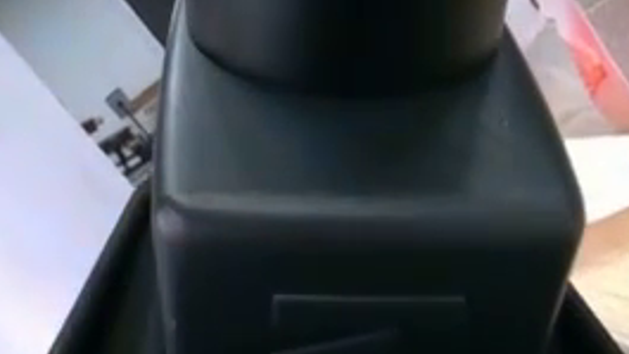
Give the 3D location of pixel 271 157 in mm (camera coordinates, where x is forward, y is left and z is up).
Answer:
(66, 4, 1)

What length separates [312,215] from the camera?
0.063 metres

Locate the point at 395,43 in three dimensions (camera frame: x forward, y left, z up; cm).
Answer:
(7.0, -0.7, 1.2)

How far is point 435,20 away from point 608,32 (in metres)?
0.489

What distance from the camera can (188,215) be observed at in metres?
0.062

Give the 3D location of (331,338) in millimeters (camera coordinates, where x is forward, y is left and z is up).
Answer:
(70, -1, -15)

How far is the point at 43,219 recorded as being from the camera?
10.510ft

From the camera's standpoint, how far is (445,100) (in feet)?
0.240

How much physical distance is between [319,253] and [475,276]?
0.045ft

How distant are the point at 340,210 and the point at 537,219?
1.6cm

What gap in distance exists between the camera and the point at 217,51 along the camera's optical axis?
74 mm

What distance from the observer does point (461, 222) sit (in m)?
0.064

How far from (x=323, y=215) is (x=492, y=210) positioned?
0.045ft

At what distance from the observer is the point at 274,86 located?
7.3 cm

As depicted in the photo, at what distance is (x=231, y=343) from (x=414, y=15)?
3.3 cm

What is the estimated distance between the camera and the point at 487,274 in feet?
0.217

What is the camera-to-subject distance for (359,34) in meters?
0.069

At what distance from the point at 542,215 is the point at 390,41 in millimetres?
20
